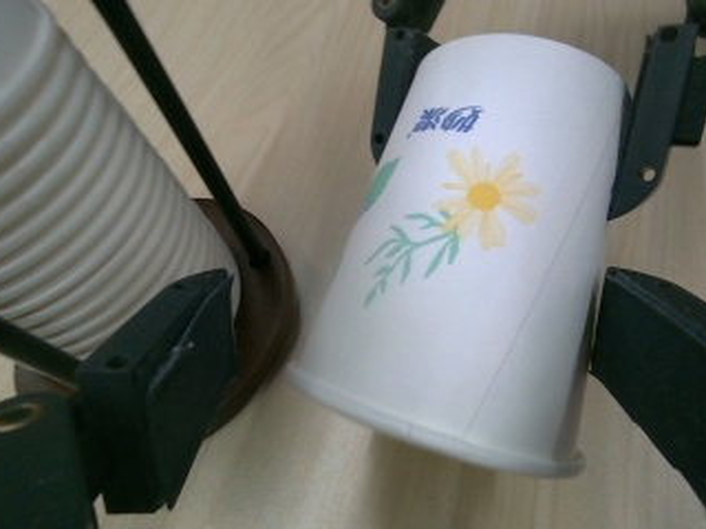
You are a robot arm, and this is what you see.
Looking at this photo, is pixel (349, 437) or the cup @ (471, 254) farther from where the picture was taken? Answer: pixel (349, 437)
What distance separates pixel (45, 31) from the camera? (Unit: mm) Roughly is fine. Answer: 100
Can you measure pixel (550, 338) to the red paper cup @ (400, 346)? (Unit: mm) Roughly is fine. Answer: No red paper cup in view
